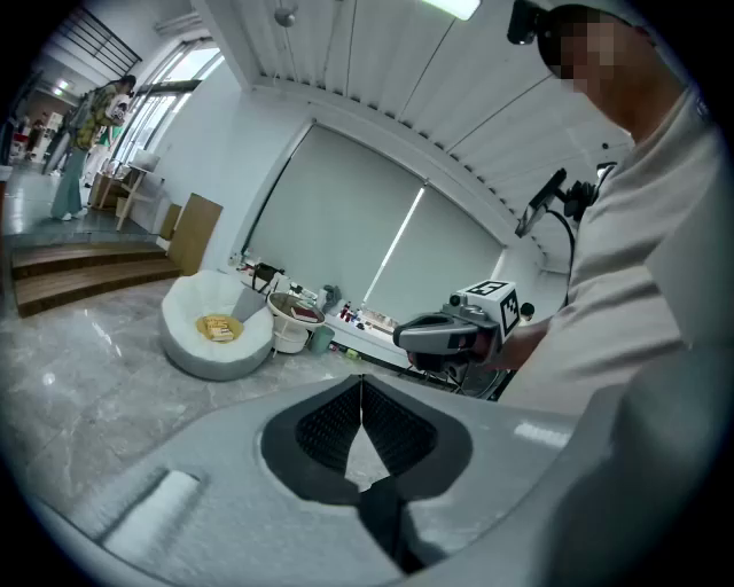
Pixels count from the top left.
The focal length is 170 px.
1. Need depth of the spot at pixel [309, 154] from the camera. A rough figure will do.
From the viewpoint of this photo, the spot at pixel [309, 154] is 1.79m away.
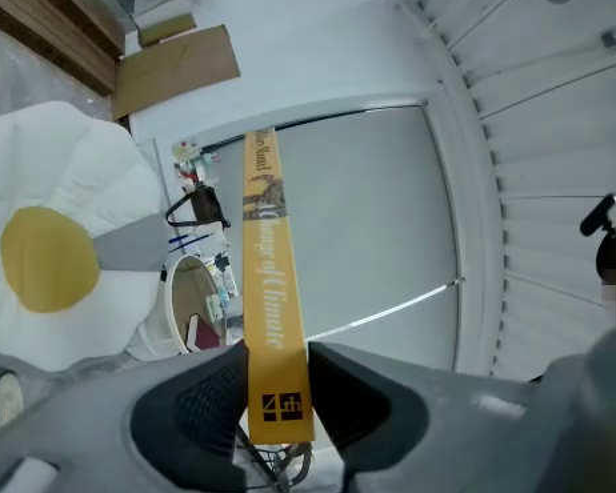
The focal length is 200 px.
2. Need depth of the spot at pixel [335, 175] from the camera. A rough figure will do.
From the viewpoint of this photo, the spot at pixel [335, 175] is 1.43m away.
